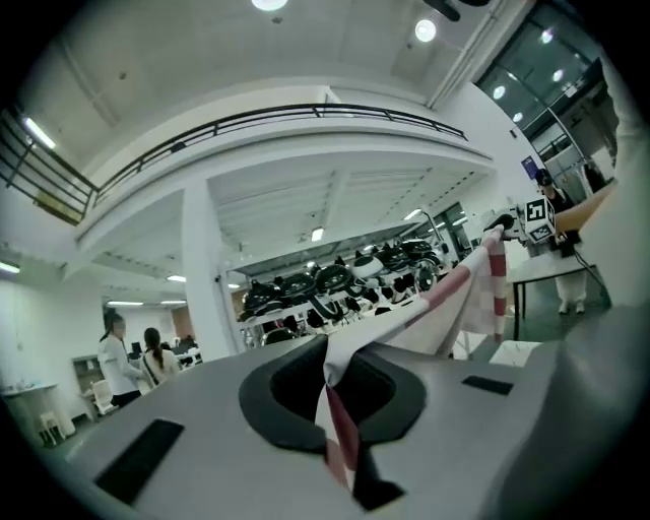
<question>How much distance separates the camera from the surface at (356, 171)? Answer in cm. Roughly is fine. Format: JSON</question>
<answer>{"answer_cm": 196}</answer>
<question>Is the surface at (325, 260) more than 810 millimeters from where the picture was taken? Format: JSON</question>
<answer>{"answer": true}</answer>
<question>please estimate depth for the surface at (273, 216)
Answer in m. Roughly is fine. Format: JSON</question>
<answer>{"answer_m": 2.42}</answer>
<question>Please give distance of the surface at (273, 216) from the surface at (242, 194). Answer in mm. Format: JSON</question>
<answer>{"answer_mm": 766}</answer>
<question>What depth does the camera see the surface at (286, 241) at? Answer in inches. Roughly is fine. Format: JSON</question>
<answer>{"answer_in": 139}</answer>
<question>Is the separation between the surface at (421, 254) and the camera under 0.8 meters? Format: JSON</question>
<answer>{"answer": false}</answer>
